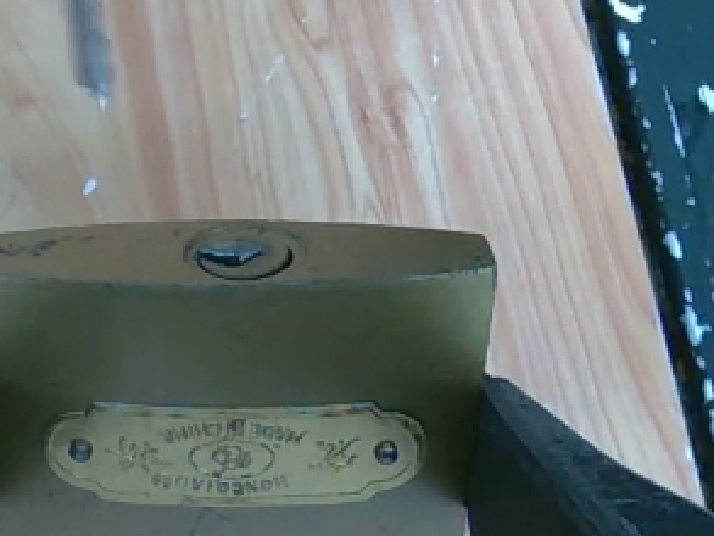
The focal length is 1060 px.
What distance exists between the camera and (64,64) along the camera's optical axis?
28.9cm

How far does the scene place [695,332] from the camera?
12.05 inches

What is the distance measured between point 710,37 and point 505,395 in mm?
207

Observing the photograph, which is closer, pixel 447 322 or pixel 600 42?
pixel 447 322

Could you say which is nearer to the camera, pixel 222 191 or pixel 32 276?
pixel 32 276

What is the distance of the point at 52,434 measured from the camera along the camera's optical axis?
0.132m

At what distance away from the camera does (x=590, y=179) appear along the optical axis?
11.98 inches

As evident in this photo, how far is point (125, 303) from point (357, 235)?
0.103ft

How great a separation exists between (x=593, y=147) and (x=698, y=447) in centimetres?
8.9

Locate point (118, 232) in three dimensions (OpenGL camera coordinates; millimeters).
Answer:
(-31, 5, -132)

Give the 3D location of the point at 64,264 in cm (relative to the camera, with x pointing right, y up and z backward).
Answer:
(-3.6, 0.0, -12.6)

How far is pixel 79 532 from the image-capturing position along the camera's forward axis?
140 millimetres

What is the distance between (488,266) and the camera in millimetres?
130

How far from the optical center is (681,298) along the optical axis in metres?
0.306

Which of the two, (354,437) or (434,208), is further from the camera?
(434,208)

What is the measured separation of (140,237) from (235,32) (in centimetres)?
17.5

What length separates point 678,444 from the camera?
0.997 ft

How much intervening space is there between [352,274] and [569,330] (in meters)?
0.186

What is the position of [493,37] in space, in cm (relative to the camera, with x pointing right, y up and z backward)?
(3.7, 6.5, -30.3)

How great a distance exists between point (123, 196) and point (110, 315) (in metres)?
0.171

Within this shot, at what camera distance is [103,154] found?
289 millimetres
